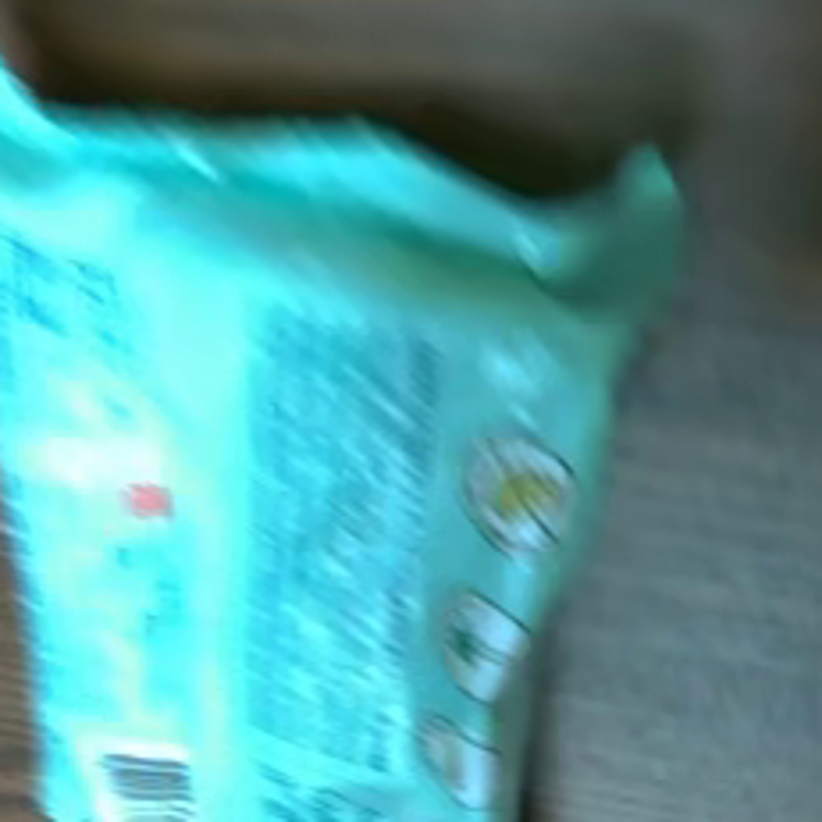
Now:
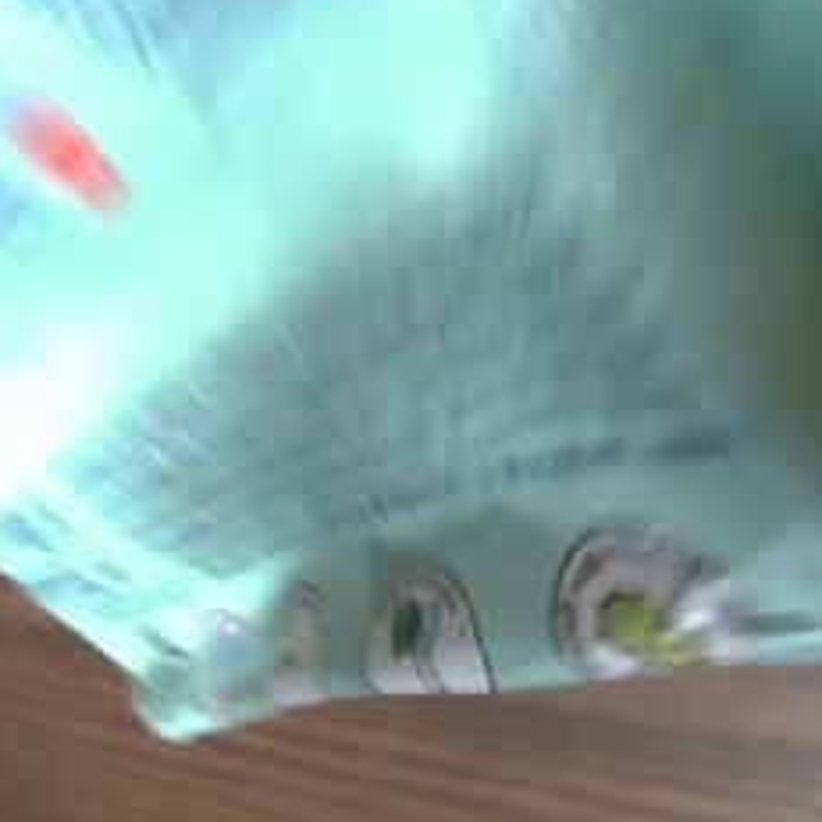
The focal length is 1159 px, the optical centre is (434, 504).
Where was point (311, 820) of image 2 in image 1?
out of view
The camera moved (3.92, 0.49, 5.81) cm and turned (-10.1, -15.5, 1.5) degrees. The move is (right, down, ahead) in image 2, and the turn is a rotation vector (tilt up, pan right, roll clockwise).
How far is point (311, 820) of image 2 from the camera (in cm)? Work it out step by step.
Same point in image 1: out of view, so can't triangulate
Estimated depth ≈ 18.5 cm
